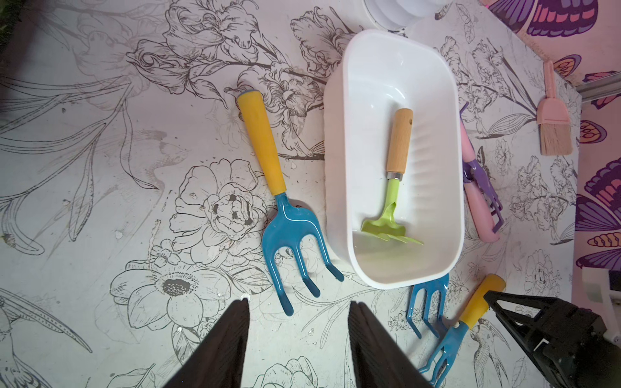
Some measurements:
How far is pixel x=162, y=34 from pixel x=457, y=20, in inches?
17.9 in
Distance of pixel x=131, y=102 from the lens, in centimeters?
19.9 cm
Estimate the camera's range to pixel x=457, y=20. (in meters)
0.371 m
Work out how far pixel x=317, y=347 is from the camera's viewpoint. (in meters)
0.255 m
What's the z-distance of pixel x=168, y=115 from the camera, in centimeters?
20.9 cm
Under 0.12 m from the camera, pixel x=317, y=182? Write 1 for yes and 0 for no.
0
